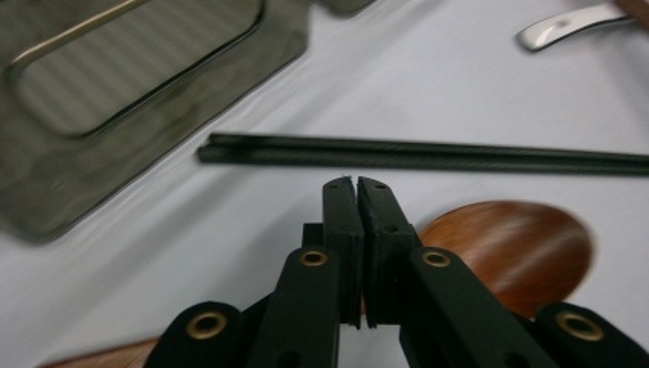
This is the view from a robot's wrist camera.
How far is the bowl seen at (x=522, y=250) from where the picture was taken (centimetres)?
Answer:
It's about 10.7 cm away.
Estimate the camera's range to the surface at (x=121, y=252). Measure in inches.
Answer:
Close to 4.8 in.
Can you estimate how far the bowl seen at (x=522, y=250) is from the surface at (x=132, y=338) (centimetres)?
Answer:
Roughly 13.1 cm in a straight line.
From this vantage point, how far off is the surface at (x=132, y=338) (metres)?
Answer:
0.109 m.
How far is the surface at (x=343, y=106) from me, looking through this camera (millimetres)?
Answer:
159 mm or so.
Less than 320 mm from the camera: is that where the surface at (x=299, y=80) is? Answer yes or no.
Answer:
Yes.
